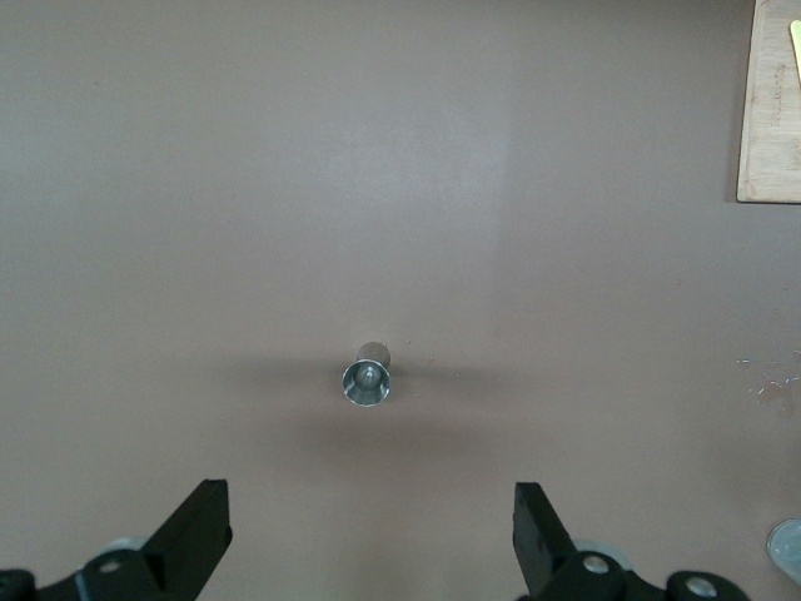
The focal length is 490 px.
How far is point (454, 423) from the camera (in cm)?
61.1
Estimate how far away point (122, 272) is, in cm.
58.0
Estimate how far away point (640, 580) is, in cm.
10.4
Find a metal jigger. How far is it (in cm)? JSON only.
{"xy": [366, 381], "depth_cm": 49.9}
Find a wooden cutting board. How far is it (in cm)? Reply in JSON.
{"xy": [771, 122], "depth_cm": 55.2}
